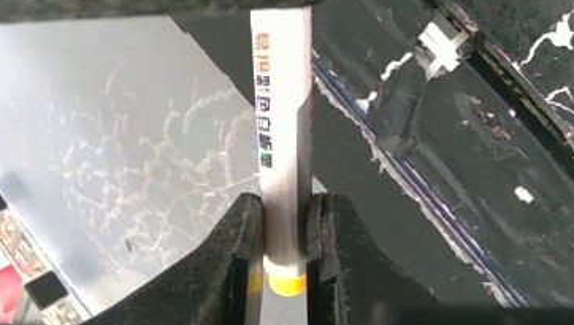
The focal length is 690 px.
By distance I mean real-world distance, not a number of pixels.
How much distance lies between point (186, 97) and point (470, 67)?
0.193m

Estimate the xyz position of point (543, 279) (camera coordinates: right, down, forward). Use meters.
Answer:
(0.110, 0.050, 0.291)

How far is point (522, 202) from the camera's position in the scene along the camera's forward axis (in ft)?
0.929

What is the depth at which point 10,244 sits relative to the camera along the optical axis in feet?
2.305

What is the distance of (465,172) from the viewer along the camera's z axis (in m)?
0.297

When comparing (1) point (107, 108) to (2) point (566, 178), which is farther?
(1) point (107, 108)

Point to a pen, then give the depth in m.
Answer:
(284, 121), 0.125 m

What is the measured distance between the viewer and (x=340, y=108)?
12.86 inches

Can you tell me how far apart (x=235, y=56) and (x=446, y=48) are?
0.127 metres

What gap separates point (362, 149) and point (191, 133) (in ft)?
0.446

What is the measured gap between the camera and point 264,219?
14.1 centimetres

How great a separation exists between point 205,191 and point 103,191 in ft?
0.435

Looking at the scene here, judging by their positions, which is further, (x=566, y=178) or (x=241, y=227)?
(x=566, y=178)

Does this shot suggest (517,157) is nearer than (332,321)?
No

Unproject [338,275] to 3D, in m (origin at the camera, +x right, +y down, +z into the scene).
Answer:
(0.007, 0.015, 0.096)

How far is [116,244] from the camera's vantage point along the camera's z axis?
0.564 metres

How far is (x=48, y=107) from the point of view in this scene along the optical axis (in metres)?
0.546

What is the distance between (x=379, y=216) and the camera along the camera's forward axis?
33.8 centimetres
